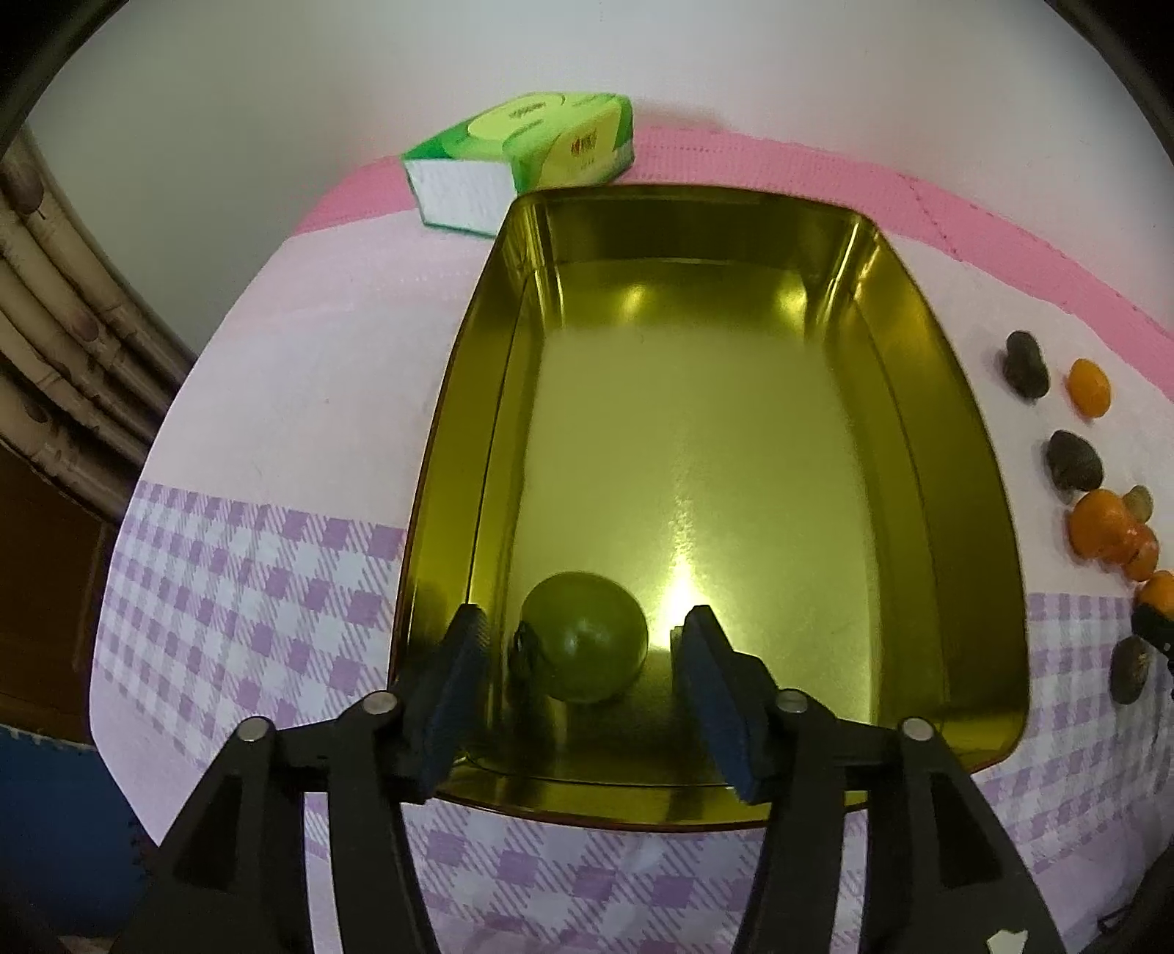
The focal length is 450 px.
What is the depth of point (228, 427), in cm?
20.4
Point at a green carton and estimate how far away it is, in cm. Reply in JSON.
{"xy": [529, 147], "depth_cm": 18.7}
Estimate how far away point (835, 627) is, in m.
0.133
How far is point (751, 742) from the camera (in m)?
0.069
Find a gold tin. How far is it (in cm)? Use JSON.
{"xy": [947, 470], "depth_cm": 12.7}
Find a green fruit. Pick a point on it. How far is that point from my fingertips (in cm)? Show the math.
Where the fingertips would meet: at (583, 615), depth ≈ 13.1 cm
Green fruit: at (588, 637), depth ≈ 11.2 cm
Ahead = object depth − fingertip depth = 11.2 − 13.1 = -1.9 cm
Right of the fingertips ≈ 0.1 cm
Down from the fingertips ≈ 0.1 cm
Total distance = √(ahead² + right² + down²) = √((-1.9)² + 0.1² + 0.1²) = 1.9 cm
